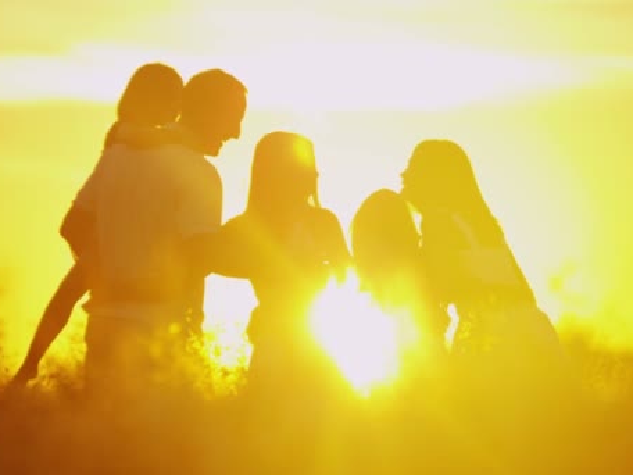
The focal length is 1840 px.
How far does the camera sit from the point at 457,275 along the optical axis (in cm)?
1101

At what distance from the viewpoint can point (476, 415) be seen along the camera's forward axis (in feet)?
32.6

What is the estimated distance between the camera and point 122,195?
9786mm

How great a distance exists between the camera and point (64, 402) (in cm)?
1056

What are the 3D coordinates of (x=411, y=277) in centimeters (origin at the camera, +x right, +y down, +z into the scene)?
(57, 24, 1105)

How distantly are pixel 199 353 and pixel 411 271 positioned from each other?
170 cm

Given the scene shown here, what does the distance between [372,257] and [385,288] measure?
20cm

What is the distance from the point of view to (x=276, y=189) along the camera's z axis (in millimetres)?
9714

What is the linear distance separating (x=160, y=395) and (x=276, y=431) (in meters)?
0.78

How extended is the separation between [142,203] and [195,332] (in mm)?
763

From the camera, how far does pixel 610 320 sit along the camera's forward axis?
501 inches

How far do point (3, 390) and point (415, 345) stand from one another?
242 cm

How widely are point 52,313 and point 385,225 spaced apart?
2.13m

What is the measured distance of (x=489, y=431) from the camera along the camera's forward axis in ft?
32.0

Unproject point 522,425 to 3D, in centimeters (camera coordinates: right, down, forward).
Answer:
(109, 100, 975)

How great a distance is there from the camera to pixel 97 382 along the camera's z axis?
32.6ft

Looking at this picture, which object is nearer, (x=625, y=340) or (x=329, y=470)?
(x=329, y=470)

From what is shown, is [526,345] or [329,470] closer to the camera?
[329,470]

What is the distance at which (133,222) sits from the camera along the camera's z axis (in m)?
9.78

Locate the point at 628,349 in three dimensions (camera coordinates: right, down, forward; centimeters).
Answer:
(201, 72, 1188)
